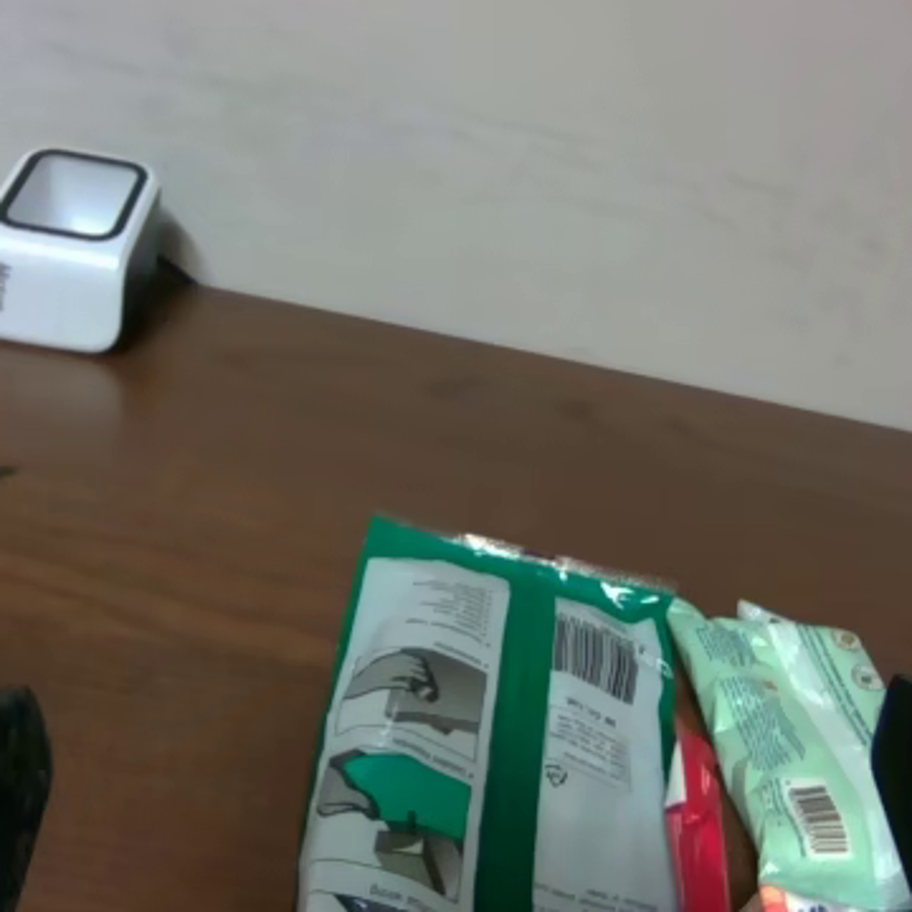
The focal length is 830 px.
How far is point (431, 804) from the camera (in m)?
0.247
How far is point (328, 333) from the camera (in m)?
0.587
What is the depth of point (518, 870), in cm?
24.5
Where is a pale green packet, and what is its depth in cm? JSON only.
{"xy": [784, 675], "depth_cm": 33.3}
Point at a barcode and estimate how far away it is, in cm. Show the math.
Pixel: (596, 659)
Edge pixels: (556, 638), (637, 675)
Size in pixels = sqrt((637 - 556)^2 + (675 - 638)^2) = 89 px
True size: about 3.5 cm
Distance = focal length * true size / size in pixels = 830 * 3.5 / 89 = 32.6 cm
